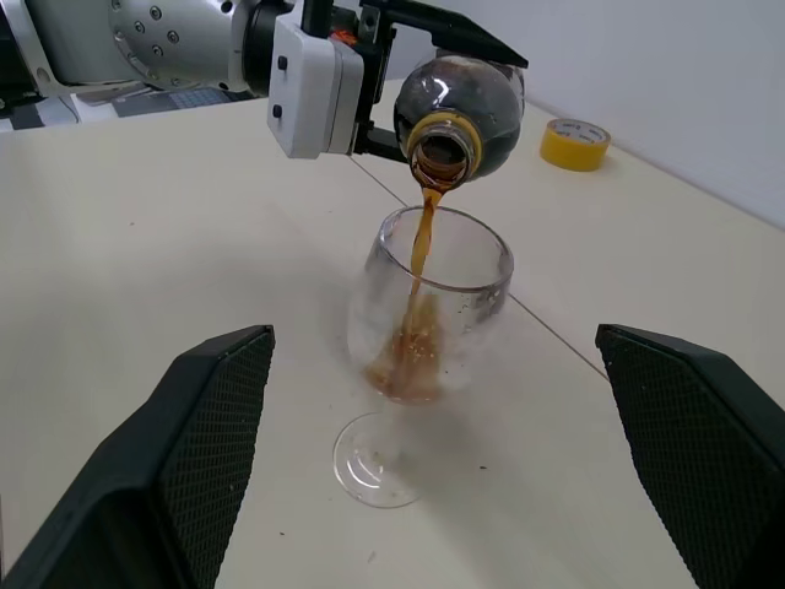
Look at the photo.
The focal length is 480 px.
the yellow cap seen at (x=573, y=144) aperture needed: 8 cm
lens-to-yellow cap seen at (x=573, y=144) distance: 61 cm
